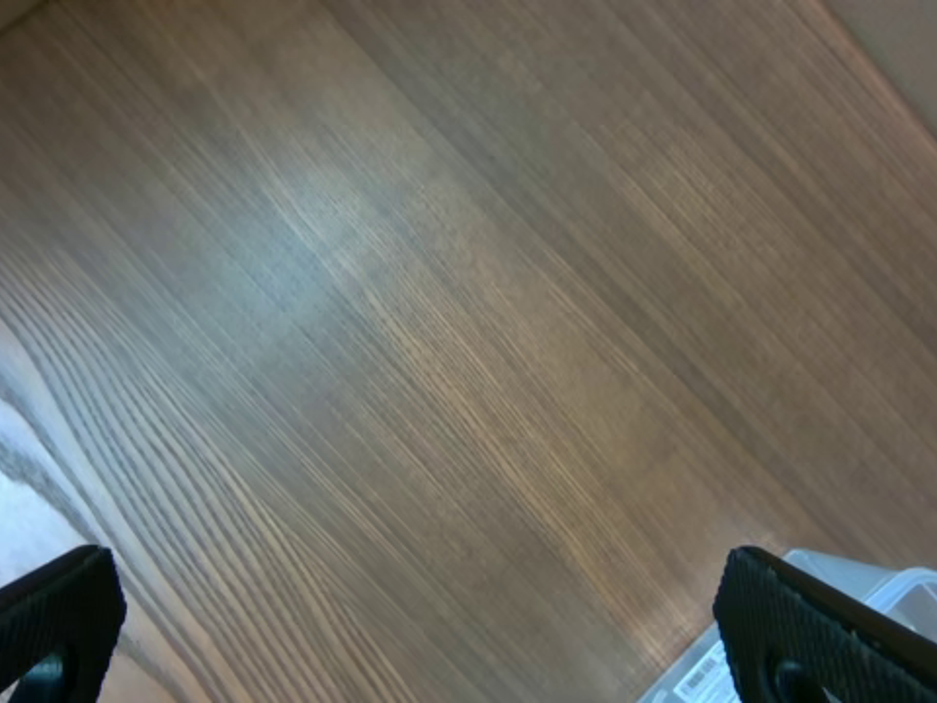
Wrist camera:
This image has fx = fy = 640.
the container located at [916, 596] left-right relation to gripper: right
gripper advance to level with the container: 15.9 cm
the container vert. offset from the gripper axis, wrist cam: 17.6 cm down
